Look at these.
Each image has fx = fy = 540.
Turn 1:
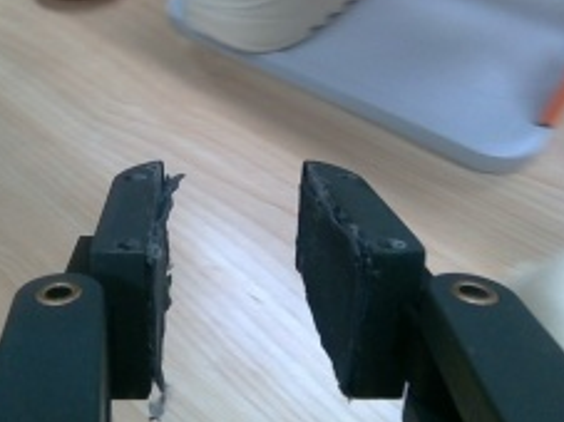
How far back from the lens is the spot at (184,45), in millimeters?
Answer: 343 mm
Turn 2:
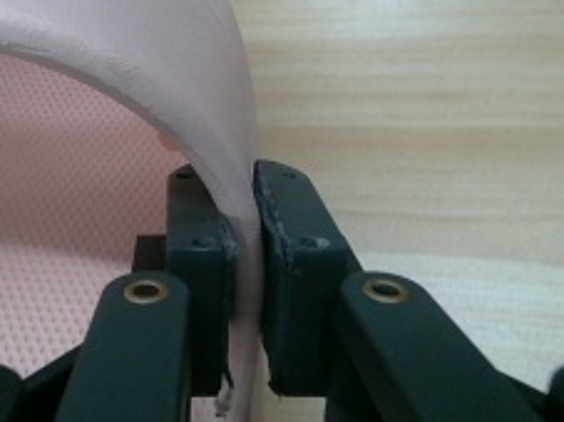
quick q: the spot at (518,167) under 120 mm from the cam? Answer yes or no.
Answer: no
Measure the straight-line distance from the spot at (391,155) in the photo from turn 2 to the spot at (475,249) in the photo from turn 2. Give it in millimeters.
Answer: 41 mm
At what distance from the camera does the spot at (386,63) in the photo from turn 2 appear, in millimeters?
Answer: 211 mm
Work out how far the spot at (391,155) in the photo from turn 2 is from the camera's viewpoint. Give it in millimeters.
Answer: 198 mm
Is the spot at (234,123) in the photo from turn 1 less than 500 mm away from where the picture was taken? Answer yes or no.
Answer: yes
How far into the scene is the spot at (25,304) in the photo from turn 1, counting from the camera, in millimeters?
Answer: 64 mm
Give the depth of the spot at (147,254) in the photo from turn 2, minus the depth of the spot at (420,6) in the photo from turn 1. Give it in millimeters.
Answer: -253 mm
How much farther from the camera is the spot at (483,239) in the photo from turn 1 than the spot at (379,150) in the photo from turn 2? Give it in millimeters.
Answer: 64 mm
